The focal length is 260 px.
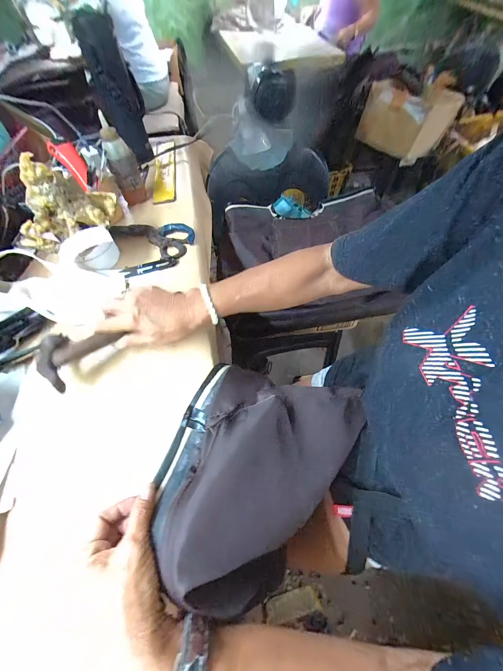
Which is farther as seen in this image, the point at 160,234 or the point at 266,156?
the point at 266,156

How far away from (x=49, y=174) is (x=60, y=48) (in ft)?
6.116

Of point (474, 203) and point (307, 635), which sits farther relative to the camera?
point (307, 635)

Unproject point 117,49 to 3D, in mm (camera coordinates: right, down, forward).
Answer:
(-245, -520, 465)

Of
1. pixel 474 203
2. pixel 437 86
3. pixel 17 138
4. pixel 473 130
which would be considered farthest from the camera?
pixel 473 130

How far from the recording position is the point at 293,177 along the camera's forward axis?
835 millimetres

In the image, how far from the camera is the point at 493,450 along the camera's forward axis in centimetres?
17.0

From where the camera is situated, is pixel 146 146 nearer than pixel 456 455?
No

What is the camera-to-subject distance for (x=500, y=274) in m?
0.176

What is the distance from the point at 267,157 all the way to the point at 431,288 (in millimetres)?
694

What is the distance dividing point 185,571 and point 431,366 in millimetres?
253

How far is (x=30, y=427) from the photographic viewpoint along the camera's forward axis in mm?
313

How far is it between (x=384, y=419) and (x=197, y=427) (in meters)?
0.204

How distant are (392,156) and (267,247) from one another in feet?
5.838

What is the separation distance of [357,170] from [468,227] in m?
1.990

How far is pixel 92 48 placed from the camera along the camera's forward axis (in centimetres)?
44.7

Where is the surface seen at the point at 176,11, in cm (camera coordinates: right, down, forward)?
(-46.6, -201.6, 158.8)

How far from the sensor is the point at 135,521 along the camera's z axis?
0.230m

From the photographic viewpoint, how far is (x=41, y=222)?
0.365m

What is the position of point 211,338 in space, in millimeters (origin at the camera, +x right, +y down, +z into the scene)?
(-57, 4, 371)

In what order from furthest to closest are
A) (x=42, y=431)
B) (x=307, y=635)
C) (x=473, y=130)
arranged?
(x=473, y=130), (x=42, y=431), (x=307, y=635)

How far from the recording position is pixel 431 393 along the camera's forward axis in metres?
0.222

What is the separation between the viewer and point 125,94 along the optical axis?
1.687 feet
